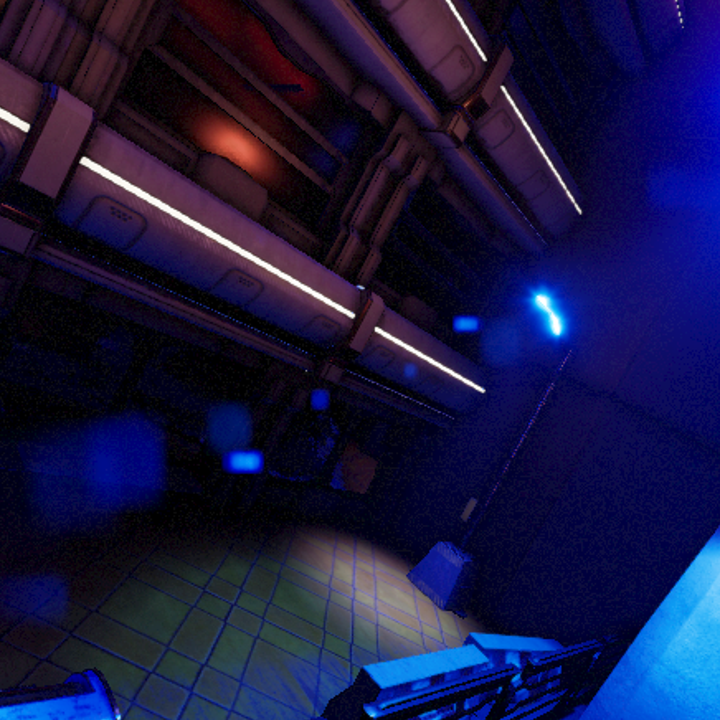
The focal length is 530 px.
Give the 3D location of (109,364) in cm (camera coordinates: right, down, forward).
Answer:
(-373, 8, 800)

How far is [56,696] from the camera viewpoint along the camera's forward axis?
10.5ft

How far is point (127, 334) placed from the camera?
8014mm

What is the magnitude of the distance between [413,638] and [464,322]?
7267 mm

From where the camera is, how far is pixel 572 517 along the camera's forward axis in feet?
35.1

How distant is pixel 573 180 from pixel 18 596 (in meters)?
12.4

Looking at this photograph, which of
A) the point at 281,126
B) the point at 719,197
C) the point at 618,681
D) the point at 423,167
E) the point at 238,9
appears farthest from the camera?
the point at 719,197

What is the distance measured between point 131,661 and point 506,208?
10027mm

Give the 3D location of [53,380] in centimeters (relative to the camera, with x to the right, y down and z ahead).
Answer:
(-433, 31, 758)

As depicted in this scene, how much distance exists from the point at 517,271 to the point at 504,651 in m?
8.41

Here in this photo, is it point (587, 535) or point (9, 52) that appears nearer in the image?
point (9, 52)

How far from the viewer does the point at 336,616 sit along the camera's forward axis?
7.95 metres

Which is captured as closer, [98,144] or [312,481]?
[98,144]

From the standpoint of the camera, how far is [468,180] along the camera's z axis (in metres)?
10.6

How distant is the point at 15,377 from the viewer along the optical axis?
286 inches

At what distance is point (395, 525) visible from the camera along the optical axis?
42.5 feet

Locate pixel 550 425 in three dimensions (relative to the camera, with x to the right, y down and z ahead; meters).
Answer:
(4.13, 1.43, 11.27)

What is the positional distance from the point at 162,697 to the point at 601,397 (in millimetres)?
9374

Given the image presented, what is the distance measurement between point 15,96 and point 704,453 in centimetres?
1239

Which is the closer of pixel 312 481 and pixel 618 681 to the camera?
pixel 618 681

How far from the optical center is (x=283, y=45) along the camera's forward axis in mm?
7868

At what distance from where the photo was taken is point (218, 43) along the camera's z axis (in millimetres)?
7365

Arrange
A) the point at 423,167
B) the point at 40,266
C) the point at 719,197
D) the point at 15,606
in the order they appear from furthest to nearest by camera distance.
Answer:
1. the point at 719,197
2. the point at 423,167
3. the point at 40,266
4. the point at 15,606
